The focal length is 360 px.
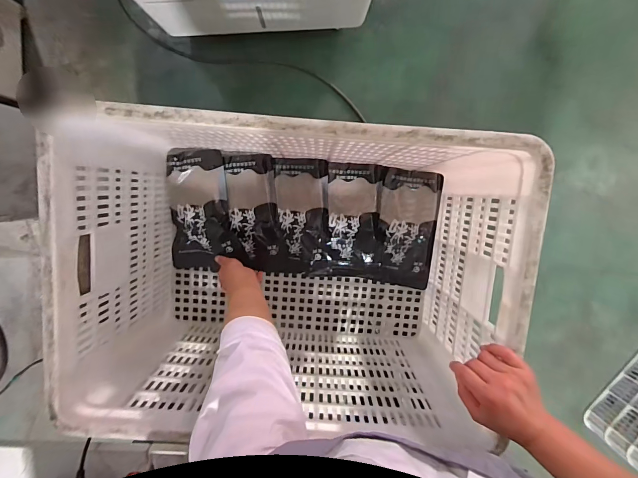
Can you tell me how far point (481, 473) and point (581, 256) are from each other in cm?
132.2

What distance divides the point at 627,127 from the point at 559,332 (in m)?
0.78

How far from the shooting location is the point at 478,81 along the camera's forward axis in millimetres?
1218

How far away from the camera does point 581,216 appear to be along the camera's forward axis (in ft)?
4.23

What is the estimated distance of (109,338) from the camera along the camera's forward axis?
1.843ft

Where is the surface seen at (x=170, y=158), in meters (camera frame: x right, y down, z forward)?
(-0.296, -0.160, 0.711)

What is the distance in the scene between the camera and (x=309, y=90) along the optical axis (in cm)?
131.4

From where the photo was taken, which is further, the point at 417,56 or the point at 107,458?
the point at 417,56

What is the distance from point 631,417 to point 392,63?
147.0 centimetres

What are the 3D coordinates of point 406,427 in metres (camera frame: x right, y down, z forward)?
(0.125, 0.270, 0.511)

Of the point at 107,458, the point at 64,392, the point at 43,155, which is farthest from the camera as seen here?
the point at 107,458

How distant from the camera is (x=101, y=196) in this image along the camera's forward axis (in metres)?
0.52

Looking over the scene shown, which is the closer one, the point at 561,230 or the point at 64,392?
the point at 64,392

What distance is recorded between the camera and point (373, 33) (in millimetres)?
1176

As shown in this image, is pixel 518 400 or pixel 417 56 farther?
pixel 417 56

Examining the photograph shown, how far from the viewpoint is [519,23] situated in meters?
1.18

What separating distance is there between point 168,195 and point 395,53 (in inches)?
35.99

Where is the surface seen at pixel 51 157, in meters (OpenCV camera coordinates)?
(-0.315, -0.096, 0.420)

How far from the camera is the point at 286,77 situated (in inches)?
51.24

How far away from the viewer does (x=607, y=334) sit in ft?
4.38

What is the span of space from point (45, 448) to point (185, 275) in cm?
37.4

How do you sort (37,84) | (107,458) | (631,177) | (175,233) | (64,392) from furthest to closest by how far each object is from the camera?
(631,177), (37,84), (175,233), (107,458), (64,392)

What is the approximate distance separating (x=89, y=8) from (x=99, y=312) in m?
1.15
